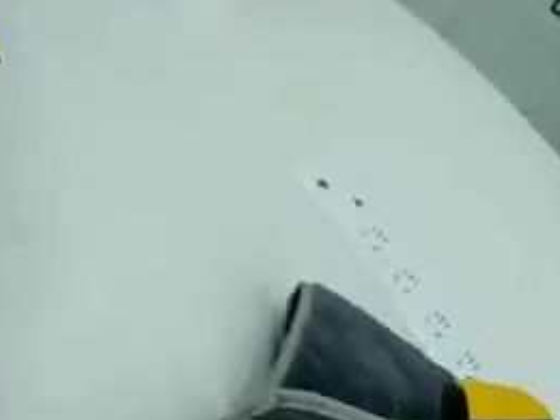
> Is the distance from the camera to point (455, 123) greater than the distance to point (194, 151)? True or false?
true
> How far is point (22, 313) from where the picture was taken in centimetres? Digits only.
20.7
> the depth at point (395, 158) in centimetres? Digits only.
45.7
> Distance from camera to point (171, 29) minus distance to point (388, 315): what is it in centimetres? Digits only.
12.2
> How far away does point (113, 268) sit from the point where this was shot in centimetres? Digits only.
25.0
